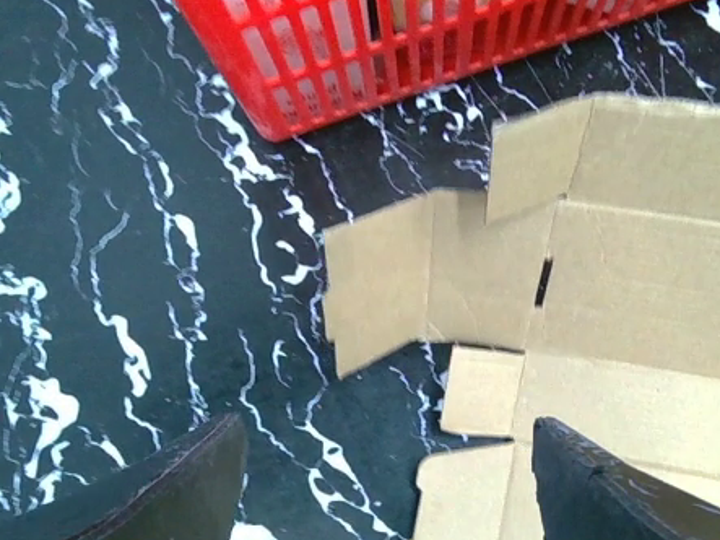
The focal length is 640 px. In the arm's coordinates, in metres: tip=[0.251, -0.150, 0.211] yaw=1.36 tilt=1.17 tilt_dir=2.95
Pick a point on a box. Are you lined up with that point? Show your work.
Box: pixel (670, 278)
Spot straight below the gripper: (407, 498)
Offset right in the image ~ 0.115 m
Offset up in the image ~ 0.085 m
Image right, in the arm's axes = (cos(yaw), sin(yaw)) = (cos(1.36), sin(1.36)) = (0.209, 0.978)
Image up, in the arm's axes = (-sin(yaw), cos(yaw)) = (-0.978, 0.209)
Move = offset right * image right + offset up * image up = 0.115 * (0.209, 0.978) + 0.085 * (-0.978, 0.209) = (-0.059, 0.130) m
New position = tip + move = (0.251, -0.150) + (-0.059, 0.130) = (0.192, -0.020) m
Distance to move = sqrt((-0.059)**2 + 0.130**2) = 0.143 m
Lined up (within 0.02 m)? 0.143 >= 0.02, so no
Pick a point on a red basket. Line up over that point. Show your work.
Red basket: pixel (319, 38)
Spot straight below the gripper: (407, 498)
Offset right in the image ~ -0.043 m
Offset up in the image ~ 0.219 m
Image right, in the arm's axes = (cos(yaw), sin(yaw)) = (cos(1.36), sin(1.36)) = (0.209, 0.978)
Image up, in the arm's axes = (-sin(yaw), cos(yaw)) = (-0.978, 0.209)
Move = offset right * image right + offset up * image up = -0.043 * (0.209, 0.978) + 0.219 * (-0.978, 0.209) = (-0.223, 0.004) m
New position = tip + move = (0.251, -0.150) + (-0.223, 0.004) = (0.028, -0.146) m
Distance to move = sqrt((-0.223)**2 + 0.004**2) = 0.223 m
Lined up to begin with (within 0.02 m)? 0.223 >= 0.02, so no
